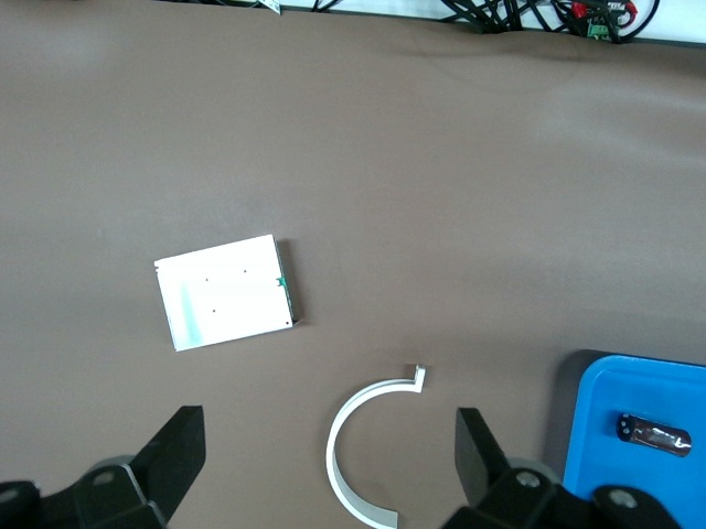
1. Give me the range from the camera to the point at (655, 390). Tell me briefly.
That's 46.2 cm.
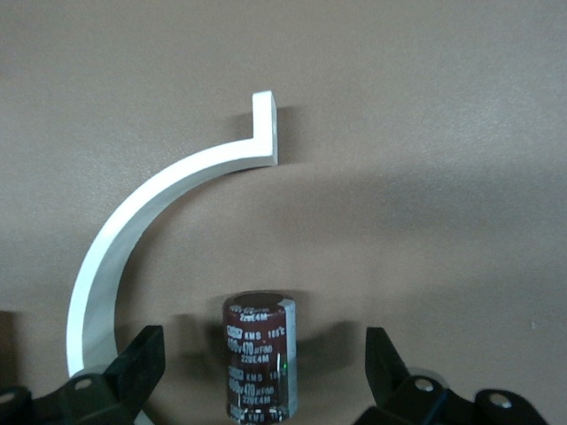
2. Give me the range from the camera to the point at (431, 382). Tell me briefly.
That's 10.4 cm.
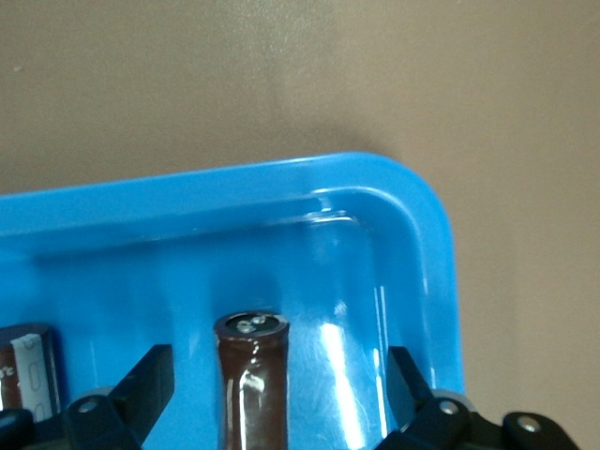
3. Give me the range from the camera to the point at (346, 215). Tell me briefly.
That's 15.4 cm.
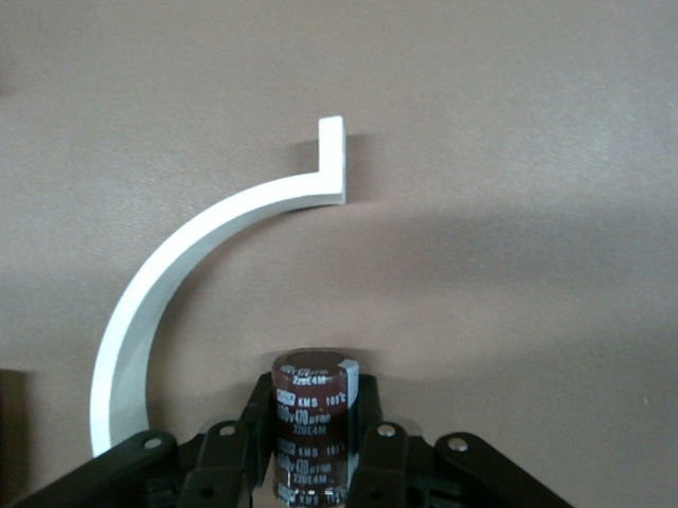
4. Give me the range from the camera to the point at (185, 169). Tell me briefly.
That's 15.5 cm.
